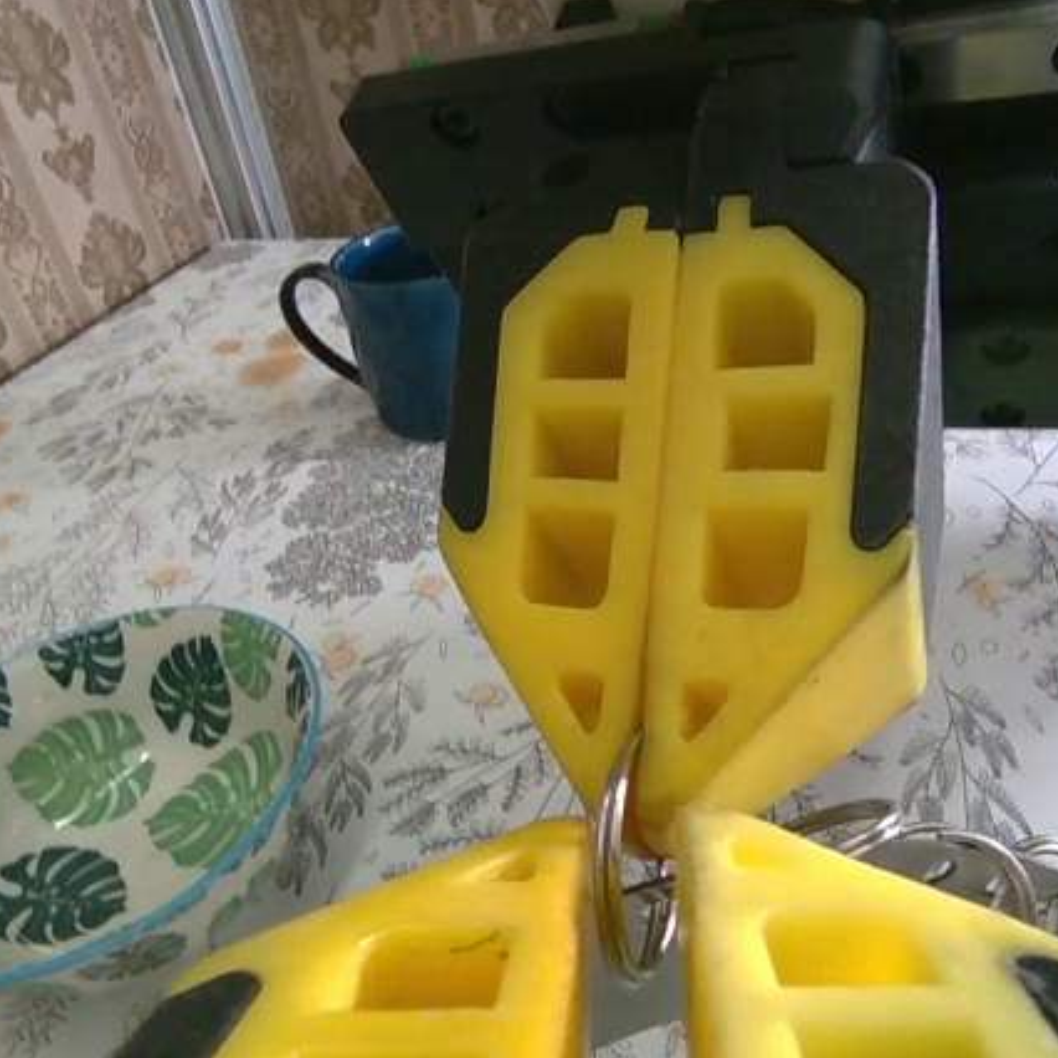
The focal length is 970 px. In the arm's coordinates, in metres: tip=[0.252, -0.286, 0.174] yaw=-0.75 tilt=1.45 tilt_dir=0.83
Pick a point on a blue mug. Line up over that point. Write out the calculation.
Blue mug: pixel (396, 294)
Spot straight below the gripper: (635, 859)
Error right in the image ~ -0.108 m
Error up in the image ~ 0.349 m
Image right, in the arm's axes = (cos(yaw), sin(yaw)) = (cos(-0.75), sin(-0.75)) = (0.732, -0.682)
Image up, in the arm's axes = (-sin(yaw), cos(yaw)) = (0.682, 0.732)
Move = error right * image right + error up * image up = -0.108 * (0.732, -0.682) + 0.349 * (0.682, 0.732) = (0.159, 0.329) m
Goal = tip + move = (0.252, -0.286) + (0.159, 0.329) = (0.411, 0.043) m
Length of the move = sqrt(0.159**2 + 0.329**2) = 0.365 m
Lined up before the move (within 0.02 m)? 0.365 >= 0.02, so no
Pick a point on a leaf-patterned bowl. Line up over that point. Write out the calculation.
Leaf-patterned bowl: pixel (65, 828)
Spot straight below the gripper: (635, 859)
Error right in the image ~ -0.187 m
Error up in the image ~ 0.130 m
Image right, in the arm's axes = (cos(yaw), sin(yaw)) = (cos(-0.75), sin(-0.75)) = (0.732, -0.682)
Image up, in the arm's axes = (-sin(yaw), cos(yaw)) = (0.682, 0.732)
Move = error right * image right + error up * image up = -0.187 * (0.732, -0.682) + 0.130 * (0.682, 0.732) = (-0.048, 0.223) m
Goal = tip + move = (0.252, -0.286) + (-0.048, 0.223) = (0.204, -0.063) m
Length of the move = sqrt((-0.048)**2 + 0.223**2) = 0.228 m
Lined up before the move (within 0.02 m)? 0.228 >= 0.02, so no
